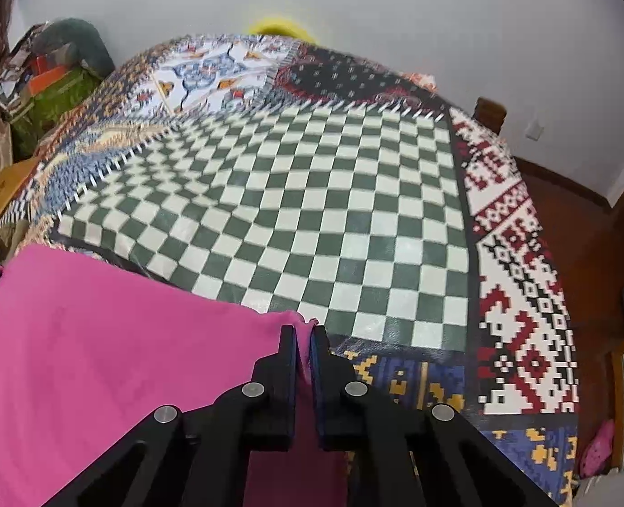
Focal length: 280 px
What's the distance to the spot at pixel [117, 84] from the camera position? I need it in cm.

The range from the camera to the spot at pixel [117, 84] is 29.9 centimeters.

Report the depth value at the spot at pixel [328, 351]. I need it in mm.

From where the picture was taken, the spot at pixel [328, 351] is about 99 millimeters away.

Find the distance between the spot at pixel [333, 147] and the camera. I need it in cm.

The spot at pixel [333, 147] lies at roughly 19.5 centimeters from the camera.

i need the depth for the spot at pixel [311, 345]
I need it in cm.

Looking through the camera, the spot at pixel [311, 345] is about 10.6 centimeters away.

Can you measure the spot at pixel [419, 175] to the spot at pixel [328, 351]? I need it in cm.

A straight line from the spot at pixel [419, 175] to the spot at pixel [328, 351] would be 13.4 centimeters long.

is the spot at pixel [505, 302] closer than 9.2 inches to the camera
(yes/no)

yes

